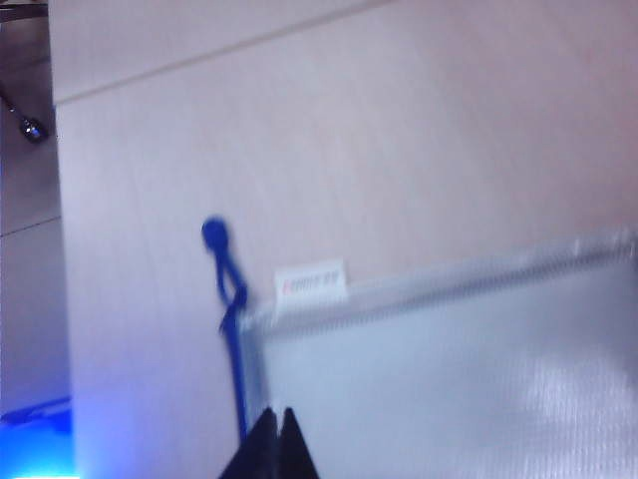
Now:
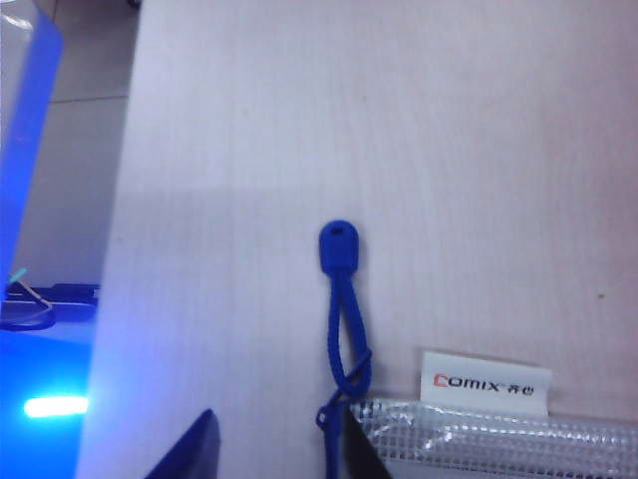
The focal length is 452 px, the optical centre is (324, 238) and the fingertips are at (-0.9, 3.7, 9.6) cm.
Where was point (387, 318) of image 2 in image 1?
[252, 262]
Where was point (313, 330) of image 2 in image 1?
[208, 286]
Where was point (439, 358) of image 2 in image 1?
[284, 274]
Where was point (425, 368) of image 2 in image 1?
[277, 282]
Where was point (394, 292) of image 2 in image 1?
[252, 247]
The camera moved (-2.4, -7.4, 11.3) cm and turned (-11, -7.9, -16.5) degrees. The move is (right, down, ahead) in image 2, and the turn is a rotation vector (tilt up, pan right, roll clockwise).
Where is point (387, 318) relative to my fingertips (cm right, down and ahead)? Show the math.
Same point in image 1: (252, 262)
Lens distortion: small
Corrected for the turn = (252, 262) rotated by (11, 7.9, 16.5) degrees = (322, 164)
Disparity in y = 164 - 318 = -154 px
Pixels from centre = 164 - 238 = -74 px
Depth = (focal length * move down - pixels from centre * move ahead) / disparity = (452 * (-7.4) - (-74) * 11.3) / (-154) = (-3344.8 - (-836.2)) / (-154) = -2508.6 / (-154) = 16.3 cm
Right of the camera = (x - centre x) * depth / focal length = (387 - 324) * 16.3 / 452 = 2.3 cm
Down from the camera = (y - centre y) * depth / focal length = (318 - 238) * 16.3 / 452 = 2.9 cm
Offset = (right, down, depth) - fingertips = (2.3, 2.9, 16.3) - (-0.9, 3.7, 9.6) = (3.2, -0.8, 6.7) cm
Is that point where the fingertips would close? no
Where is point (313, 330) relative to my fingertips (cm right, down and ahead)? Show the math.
Same point in image 1: (208, 286)
Lens distortion: small
Corrected for the turn = (208, 286) rotated by (11, 7.9, 16.5) degrees = (275, 174)
Disparity in y = 174 - 330 = -156 px
Pixels from centre = 174 - 238 = -64 px
Depth = (focal length * move down - pixels from centre * move ahead) / disparity = (452 * (-7.4) - (-64) * 11.3) / (-156) = (-3344.8 - (-723.2)) / (-156) = -2621.6 / (-156) = 16.8 cm
Right of the camera = (x - centre x) * depth / focal length = (313 - 324) * 16.8 / 452 = -0.4 cm
Down from the camera = (y - centre y) * depth / focal length = (330 - 238) * 16.8 / 452 = 3.4 cm
Offset = (right, down, depth) - fingertips = (-0.4, 3.4, 16.8) - (-0.9, 3.7, 9.6) = (0.5, -0.3, 7.2) cm
Is that point where the fingertips would close? no
